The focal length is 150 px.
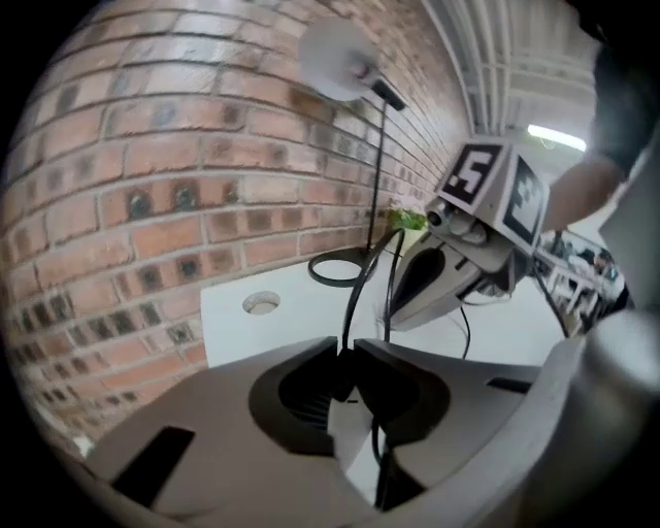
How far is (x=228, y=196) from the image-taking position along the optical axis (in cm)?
21.2

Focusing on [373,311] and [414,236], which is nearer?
[373,311]

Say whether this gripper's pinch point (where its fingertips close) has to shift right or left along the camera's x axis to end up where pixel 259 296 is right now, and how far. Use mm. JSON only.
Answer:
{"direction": "left", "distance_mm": 149}

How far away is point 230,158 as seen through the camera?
0.190 m

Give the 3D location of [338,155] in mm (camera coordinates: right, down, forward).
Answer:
(-9, -247, 329)

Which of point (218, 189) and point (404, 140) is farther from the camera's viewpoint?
point (404, 140)

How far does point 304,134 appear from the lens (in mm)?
256

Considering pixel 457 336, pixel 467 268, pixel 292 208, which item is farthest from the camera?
pixel 292 208

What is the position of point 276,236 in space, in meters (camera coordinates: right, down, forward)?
(-0.134, -0.046, 0.303)

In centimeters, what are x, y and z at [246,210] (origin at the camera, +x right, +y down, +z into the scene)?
(-16.8, -8.5, 24.3)

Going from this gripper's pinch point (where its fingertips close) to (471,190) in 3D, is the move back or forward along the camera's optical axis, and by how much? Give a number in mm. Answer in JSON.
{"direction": "back", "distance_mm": 20}

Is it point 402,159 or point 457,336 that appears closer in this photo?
point 457,336

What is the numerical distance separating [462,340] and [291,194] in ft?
1.277

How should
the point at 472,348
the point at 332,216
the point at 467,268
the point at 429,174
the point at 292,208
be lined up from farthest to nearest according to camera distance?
the point at 429,174 → the point at 332,216 → the point at 292,208 → the point at 472,348 → the point at 467,268

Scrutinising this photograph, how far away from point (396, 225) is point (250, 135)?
513mm

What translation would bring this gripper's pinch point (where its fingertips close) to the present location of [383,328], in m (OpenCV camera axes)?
(0.049, 0.044, 0.094)

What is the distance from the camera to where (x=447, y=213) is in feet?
0.398

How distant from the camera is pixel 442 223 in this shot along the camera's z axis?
0.421 feet

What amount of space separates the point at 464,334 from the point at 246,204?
41.5 cm

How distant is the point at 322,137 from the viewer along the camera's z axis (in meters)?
0.284

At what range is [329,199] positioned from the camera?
36.1 centimetres

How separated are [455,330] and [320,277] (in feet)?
0.811

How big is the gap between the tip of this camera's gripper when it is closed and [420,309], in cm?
6.3

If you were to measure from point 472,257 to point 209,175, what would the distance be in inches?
13.30

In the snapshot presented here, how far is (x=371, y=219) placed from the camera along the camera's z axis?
0.389 m

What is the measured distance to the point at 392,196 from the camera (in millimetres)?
553

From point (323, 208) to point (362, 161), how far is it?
182 mm
